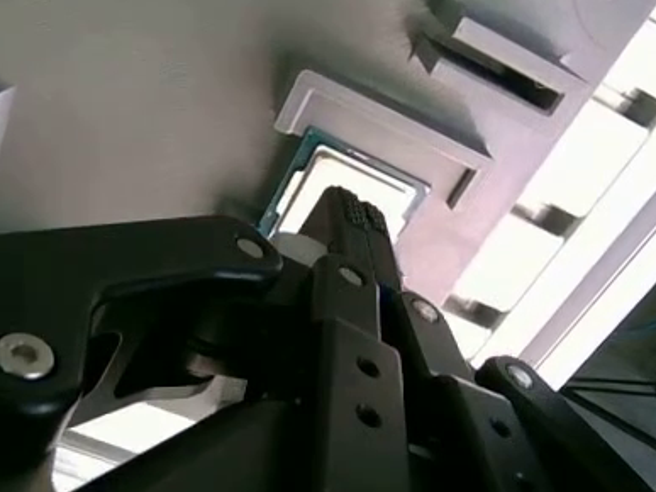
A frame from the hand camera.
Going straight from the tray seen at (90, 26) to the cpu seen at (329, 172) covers 2.9 inches.
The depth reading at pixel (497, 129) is 7.4 inches.
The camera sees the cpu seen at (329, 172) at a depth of 7.1 inches.
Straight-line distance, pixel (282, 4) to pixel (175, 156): 2.0 inches.
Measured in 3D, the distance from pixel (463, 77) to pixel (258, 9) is 2.2 inches.
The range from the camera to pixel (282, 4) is 6.8 inches.
